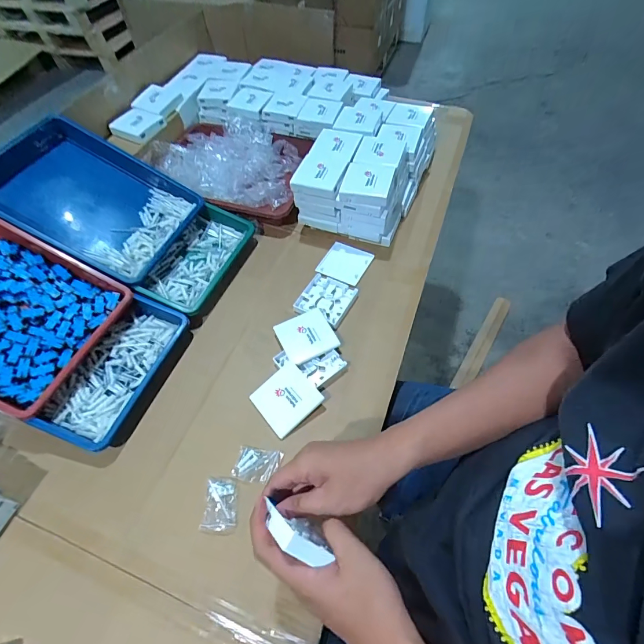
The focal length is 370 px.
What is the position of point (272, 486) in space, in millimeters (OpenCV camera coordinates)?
(-51, 170, 382)

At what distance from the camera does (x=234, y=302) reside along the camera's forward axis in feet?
2.215

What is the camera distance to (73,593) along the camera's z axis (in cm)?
44.4

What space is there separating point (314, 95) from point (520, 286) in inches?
49.54

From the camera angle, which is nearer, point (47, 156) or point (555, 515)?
point (555, 515)

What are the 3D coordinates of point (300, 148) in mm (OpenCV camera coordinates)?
(-48, -396, 841)

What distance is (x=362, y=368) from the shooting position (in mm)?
579

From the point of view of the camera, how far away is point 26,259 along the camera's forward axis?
58.4 cm

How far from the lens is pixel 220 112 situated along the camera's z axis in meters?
0.829

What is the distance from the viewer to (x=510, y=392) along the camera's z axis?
39.3cm

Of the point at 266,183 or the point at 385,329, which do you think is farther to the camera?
the point at 266,183

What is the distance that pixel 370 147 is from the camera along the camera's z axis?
681 mm

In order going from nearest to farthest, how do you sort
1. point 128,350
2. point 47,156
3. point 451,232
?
point 128,350 → point 47,156 → point 451,232

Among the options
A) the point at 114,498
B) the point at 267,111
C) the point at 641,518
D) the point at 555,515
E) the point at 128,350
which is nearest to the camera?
the point at 641,518

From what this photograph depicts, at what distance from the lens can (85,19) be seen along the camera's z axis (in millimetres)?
2038

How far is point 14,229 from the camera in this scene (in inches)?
22.41

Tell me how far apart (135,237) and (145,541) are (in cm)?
48.8

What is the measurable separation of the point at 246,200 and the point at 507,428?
63.0cm

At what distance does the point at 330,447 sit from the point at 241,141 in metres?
0.686

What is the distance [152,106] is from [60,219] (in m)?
0.345

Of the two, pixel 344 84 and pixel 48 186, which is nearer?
pixel 48 186

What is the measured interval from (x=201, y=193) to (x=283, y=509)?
2.008 ft

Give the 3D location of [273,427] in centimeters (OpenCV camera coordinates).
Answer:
(-7.0, 15.3, 53.3)
